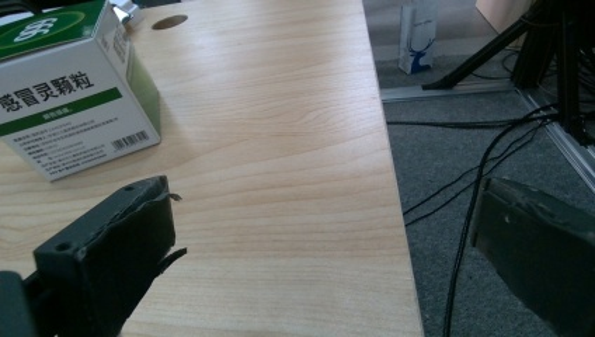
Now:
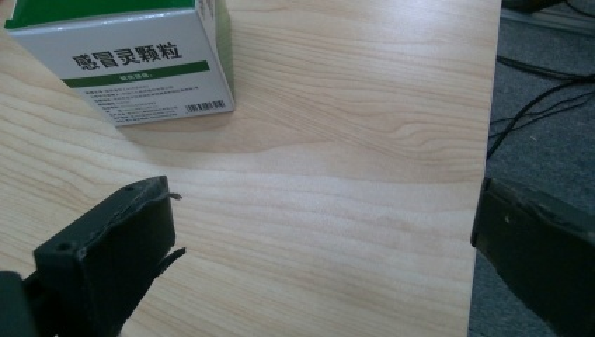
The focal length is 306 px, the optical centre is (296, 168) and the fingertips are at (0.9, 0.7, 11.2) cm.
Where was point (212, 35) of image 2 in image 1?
[119, 68]
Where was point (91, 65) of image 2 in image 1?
[15, 105]
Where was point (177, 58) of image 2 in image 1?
[90, 87]
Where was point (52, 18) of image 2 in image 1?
out of view
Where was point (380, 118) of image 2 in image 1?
[288, 114]
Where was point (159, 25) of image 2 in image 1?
[65, 56]
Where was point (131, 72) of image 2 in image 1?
[52, 108]
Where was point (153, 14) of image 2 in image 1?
[59, 47]
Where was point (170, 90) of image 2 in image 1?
[92, 125]
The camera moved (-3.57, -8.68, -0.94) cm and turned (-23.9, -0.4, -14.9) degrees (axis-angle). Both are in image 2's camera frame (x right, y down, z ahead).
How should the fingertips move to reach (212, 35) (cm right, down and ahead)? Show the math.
In image 1: (119, 68)
Lens distortion: small
Without the rotation = (119, 68) rotated by (23.9, 0.4, 14.9) degrees = (127, -169)
Parallax in y = -169 - 35 = -204 px
Pixels from centre = -169 - 168 = -337 px
Depth = (focal length * move down - pixels from centre * move ahead) / parallax = (306 * (-8.68) - (-337) * (-0.94)) / (-204) = (-2656.08 - 316.78) / (-204) = -2972.86 / (-204) = 14.6 cm
Right of the camera = (x - centre x) * depth / focal length = (212 - 296) * 14.6 / 306 = -4.0 cm
Down from the camera = (y - centre y) * depth / focal length = (35 - 168) * 14.6 / 306 = -6.3 cm
Offset = (right, down, depth) - fingertips = (-4.0, -6.3, 14.6) - (0.9, 0.7, 11.2) = (-4.9, -7.0, 3.4) cm
Between the fingers? no
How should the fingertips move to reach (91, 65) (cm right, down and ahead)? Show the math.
In image 1: (15, 105)
Lens distortion: small
Without the rotation = (15, 105) rotated by (23.9, 0.4, 14.9) degrees = (-5, -147)
Parallax in y = -147 - 65 = -212 px
Pixels from centre = -147 - 168 = -315 px
Depth = (focal length * move down - pixels from centre * move ahead) / parallax = (306 * (-8.68) - (-315) * (-0.94)) / (-212) = (-2656.08 - 296.1) / (-212) = -2952.18 / (-212) = 13.9 cm
Right of the camera = (x - centre x) * depth / focal length = (91 - 296) * 13.9 / 306 = -9.3 cm
Down from the camera = (y - centre y) * depth / focal length = (65 - 168) * 13.9 / 306 = -4.7 cm
Offset = (right, down, depth) - fingertips = (-9.3, -4.7, 13.9) - (0.9, 0.7, 11.2) = (-10.2, -5.4, 2.7) cm
Between the fingers? no
